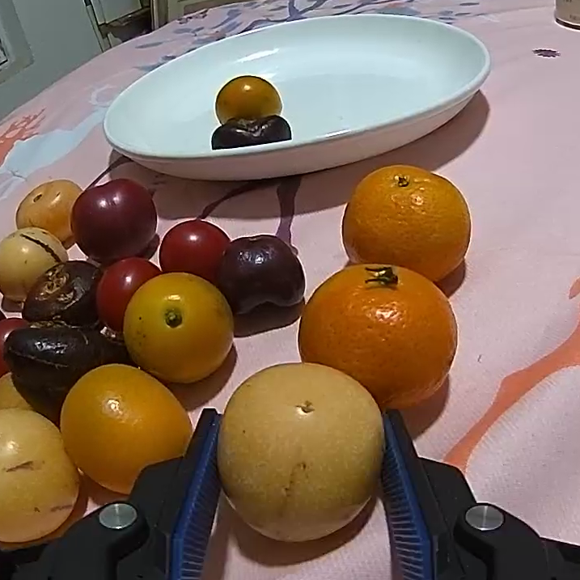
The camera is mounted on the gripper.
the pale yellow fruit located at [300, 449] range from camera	10 cm
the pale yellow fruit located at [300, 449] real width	4 cm
